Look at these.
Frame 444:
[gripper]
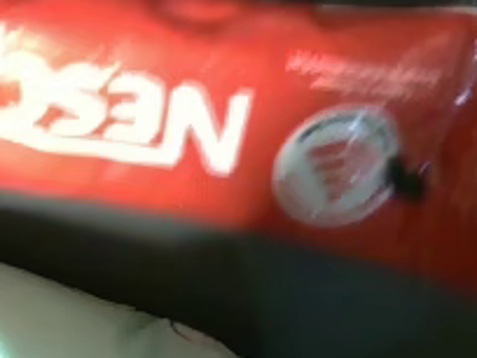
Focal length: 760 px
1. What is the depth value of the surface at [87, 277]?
The surface at [87, 277] is at a depth of 0.104m.
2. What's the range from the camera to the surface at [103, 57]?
The distance between the lens and the surface at [103, 57] is 0.081m.
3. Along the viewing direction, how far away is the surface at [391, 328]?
Along the camera's viewing axis, the surface at [391, 328] is 0.108m out.
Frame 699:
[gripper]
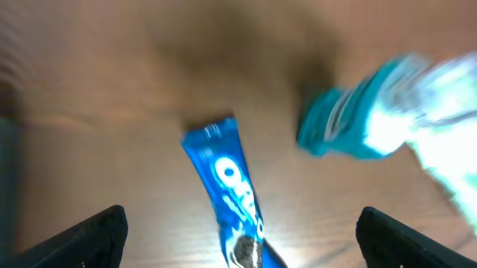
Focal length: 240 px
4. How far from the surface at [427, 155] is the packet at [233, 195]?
Between the packet at [233, 195] and the surface at [427, 155], the distance is 0.232m.
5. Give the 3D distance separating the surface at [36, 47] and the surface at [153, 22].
Between the surface at [36, 47] and the surface at [153, 22], the distance is 0.133m.
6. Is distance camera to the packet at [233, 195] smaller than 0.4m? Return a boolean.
true
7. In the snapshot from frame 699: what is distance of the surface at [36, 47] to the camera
Relative to the camera, the surface at [36, 47] sits at a depth of 0.270m.
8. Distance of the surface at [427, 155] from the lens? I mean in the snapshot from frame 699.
The scene depth at the surface at [427, 155] is 0.279m.
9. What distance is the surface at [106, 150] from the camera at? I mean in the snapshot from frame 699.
The distance from the camera to the surface at [106, 150] comes out to 0.267m.
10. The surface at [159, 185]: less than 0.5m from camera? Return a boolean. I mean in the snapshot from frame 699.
true
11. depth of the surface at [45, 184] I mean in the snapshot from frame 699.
The range from the camera to the surface at [45, 184] is 0.260m.
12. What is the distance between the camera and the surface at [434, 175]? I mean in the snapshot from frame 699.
Along the camera's viewing axis, the surface at [434, 175] is 0.290m out.
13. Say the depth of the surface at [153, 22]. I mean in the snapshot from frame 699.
The surface at [153, 22] sits 0.282m from the camera.
